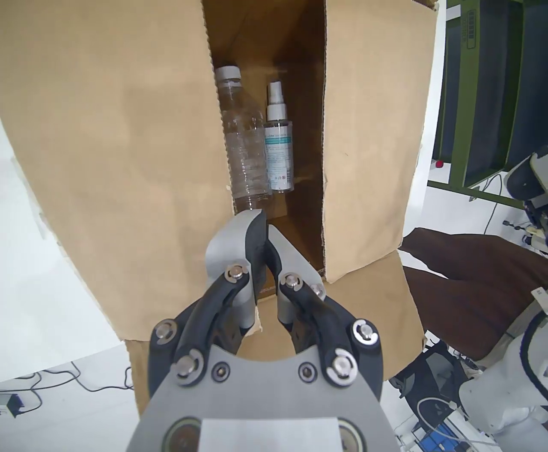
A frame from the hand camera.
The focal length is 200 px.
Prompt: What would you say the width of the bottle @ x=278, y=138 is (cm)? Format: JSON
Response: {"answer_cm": 3.5}

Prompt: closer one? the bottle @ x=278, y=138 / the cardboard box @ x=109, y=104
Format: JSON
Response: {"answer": "cardboard box"}

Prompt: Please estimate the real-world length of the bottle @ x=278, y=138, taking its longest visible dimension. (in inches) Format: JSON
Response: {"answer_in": 5.6}

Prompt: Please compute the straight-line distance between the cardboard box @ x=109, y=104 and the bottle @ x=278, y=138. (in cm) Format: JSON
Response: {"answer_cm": 19.8}

